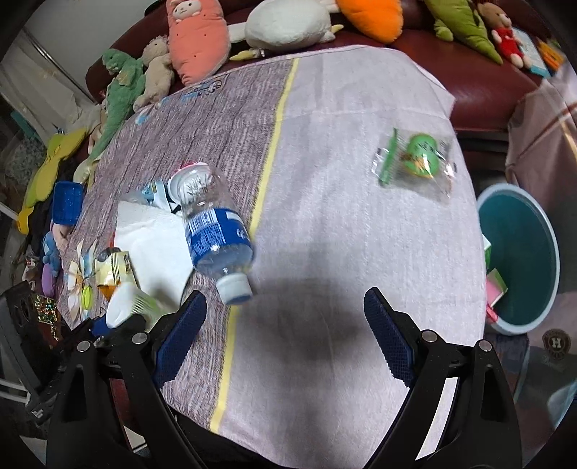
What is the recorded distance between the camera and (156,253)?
245 mm

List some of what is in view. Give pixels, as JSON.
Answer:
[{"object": "water bottle", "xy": [202, 195]}, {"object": "teal bin", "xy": [523, 245]}, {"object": "round badge", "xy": [555, 343]}]

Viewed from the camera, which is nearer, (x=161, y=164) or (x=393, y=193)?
(x=393, y=193)

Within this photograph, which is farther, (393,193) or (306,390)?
(393,193)

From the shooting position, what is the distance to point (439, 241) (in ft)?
0.60

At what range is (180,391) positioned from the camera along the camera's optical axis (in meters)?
0.19

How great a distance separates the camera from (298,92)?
0.33m

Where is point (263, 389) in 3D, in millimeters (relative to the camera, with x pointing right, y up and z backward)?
(-22, -157, -181)

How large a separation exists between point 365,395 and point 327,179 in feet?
0.76

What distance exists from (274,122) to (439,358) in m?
0.34

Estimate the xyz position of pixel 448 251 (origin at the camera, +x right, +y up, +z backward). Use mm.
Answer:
(162, -20, -176)

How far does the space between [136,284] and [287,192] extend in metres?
0.23

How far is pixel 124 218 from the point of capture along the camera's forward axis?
0.23 m

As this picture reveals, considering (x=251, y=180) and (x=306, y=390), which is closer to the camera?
(x=306, y=390)

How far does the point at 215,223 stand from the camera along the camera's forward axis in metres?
0.20

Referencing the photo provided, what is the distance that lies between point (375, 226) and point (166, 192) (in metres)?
0.27

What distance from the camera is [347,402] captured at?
15.5cm

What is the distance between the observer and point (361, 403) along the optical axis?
5.94 inches
